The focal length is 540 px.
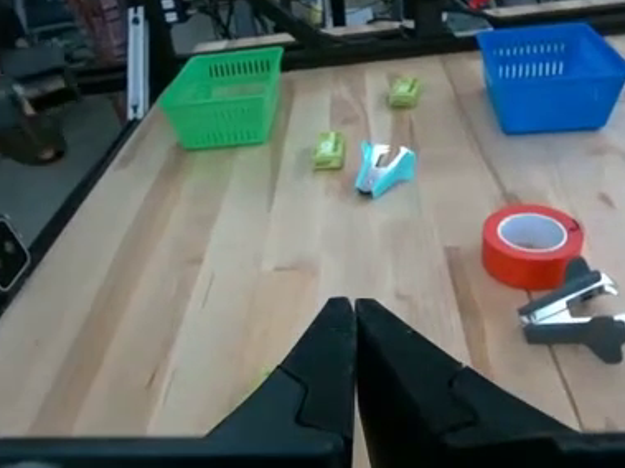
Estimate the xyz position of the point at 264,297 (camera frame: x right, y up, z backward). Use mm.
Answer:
(-33, -43, -365)

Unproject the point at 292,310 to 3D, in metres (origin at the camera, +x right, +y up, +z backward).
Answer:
(-0.013, -0.050, -0.351)

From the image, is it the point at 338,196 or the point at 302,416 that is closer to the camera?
the point at 302,416

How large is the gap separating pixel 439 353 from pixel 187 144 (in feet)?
1.683

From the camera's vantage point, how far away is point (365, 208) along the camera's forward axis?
436mm

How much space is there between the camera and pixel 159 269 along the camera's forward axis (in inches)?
15.87

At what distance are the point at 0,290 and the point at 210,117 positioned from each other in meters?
0.253

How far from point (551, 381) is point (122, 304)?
278 millimetres

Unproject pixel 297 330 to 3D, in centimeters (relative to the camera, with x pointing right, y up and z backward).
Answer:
(-0.9, -6.0, -33.6)

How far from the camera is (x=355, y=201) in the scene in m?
0.447

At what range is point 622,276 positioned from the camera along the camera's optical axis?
0.338 m

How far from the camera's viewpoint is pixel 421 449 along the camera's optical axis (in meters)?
0.064

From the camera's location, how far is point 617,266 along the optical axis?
0.345 metres

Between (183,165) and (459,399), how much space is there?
0.503 meters

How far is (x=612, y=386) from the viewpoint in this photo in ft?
0.900

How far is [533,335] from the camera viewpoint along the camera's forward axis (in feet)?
0.986

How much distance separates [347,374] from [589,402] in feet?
0.814

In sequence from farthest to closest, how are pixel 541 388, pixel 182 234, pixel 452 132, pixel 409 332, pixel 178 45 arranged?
1. pixel 178 45
2. pixel 452 132
3. pixel 182 234
4. pixel 541 388
5. pixel 409 332

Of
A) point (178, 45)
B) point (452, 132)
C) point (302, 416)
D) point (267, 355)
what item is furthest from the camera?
point (178, 45)

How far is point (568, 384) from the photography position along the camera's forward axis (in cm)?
27.9

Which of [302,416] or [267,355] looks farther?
[267,355]

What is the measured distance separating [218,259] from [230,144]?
0.187m

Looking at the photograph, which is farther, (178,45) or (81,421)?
(178,45)
